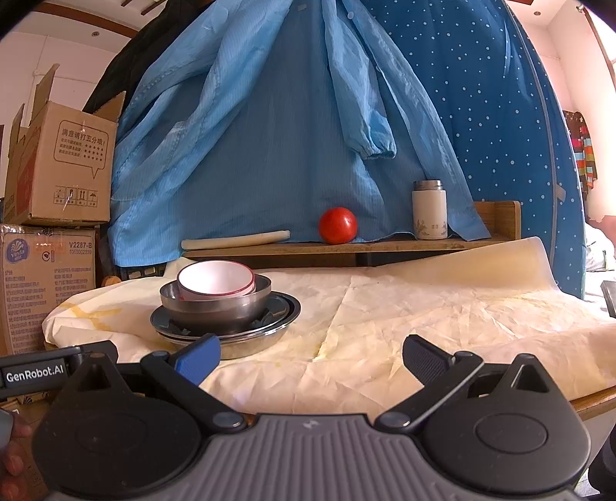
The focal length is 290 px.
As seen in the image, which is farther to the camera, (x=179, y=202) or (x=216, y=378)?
(x=179, y=202)

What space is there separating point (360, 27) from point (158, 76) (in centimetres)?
42.8

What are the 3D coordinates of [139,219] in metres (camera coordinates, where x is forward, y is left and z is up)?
(0.469, 0.331, 0.093)

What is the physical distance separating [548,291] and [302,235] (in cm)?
47.4

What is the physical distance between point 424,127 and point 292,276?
38.9 centimetres

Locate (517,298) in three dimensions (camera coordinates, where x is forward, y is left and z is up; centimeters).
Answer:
(32.0, -28.6, -4.3)

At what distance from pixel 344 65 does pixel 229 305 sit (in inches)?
17.54

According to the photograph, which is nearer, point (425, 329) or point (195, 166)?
point (425, 329)

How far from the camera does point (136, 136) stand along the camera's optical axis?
40.9cm

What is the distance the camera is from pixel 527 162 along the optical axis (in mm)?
441

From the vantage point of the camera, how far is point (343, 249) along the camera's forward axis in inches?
19.63

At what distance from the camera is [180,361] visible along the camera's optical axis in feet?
0.29

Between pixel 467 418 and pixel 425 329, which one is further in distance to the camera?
pixel 425 329

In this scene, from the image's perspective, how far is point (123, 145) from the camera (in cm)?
40.7

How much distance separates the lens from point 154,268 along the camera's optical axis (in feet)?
1.84

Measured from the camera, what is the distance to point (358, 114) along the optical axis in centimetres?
40.3

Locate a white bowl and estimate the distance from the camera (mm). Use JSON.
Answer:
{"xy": [216, 279], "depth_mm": 301}

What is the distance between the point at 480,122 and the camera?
46.4 centimetres
